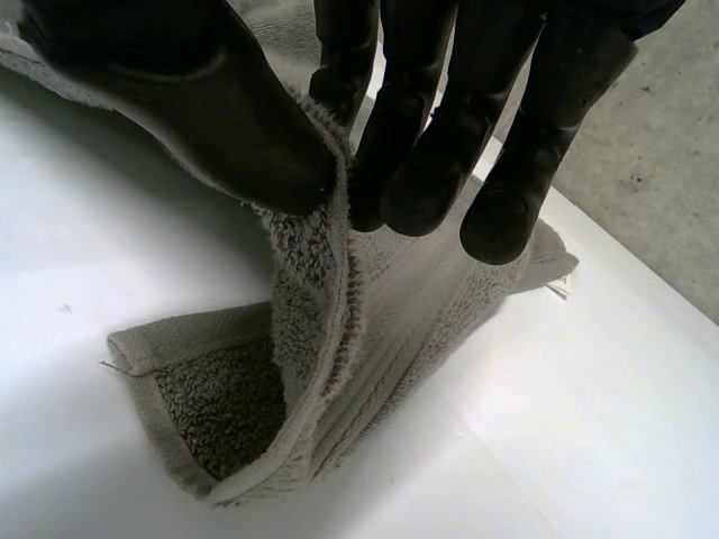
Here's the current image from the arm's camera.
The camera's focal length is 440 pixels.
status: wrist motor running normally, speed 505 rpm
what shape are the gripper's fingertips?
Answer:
They're rounded and blunt at the ends.
Determine the distance from the small white tag at 558,286 to the point at 683,362.
Answer:
~14.7cm
how far away is the small white tag at 558,286 from the camera in this shot
Answer:
~36.1cm
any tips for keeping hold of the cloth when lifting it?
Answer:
Pinch it firmly along the thick hemmed edge and lift slowly so it doesn't slip out.
Is the point at 575,161 at a shallower depth than the point at 697,431? Answer yes or no.
Answer:
no
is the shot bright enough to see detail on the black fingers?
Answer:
Only partly, the fingers are quite dark against the bright white surface, though some joints and highlights show.
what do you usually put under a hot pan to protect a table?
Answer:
a trivet
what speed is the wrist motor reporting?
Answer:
The wrist motor is reporting 505 rpm.
